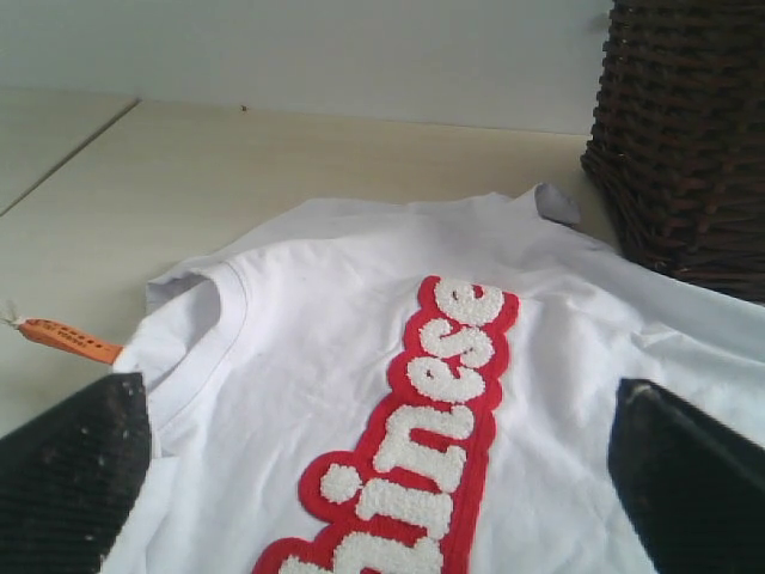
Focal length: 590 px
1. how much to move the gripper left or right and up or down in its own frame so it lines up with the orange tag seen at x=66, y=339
left 6.7 inches / down 3.2 inches
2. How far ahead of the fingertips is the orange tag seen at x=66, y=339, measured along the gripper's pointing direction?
7.3 inches
